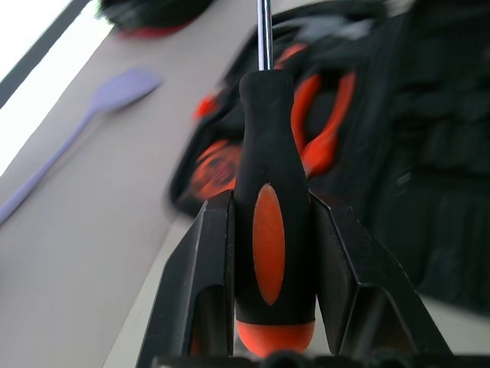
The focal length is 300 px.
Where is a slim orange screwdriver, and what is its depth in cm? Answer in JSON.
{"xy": [274, 287], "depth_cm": 7.5}
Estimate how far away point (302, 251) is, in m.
0.076
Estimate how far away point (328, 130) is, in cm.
21.7
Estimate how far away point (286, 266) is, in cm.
7.5
